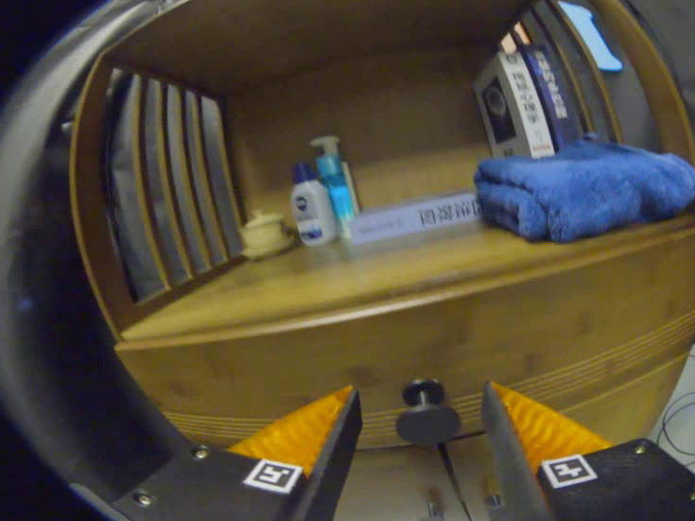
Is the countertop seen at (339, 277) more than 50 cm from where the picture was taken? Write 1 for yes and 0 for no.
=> 0
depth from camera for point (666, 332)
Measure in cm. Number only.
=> 13.9
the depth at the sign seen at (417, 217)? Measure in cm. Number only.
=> 34.3
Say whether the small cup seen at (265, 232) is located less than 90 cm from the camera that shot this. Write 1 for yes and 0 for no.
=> 1
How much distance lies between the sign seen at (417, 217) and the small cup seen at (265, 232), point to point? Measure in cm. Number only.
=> 23.2
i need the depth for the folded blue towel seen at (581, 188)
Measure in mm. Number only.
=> 145
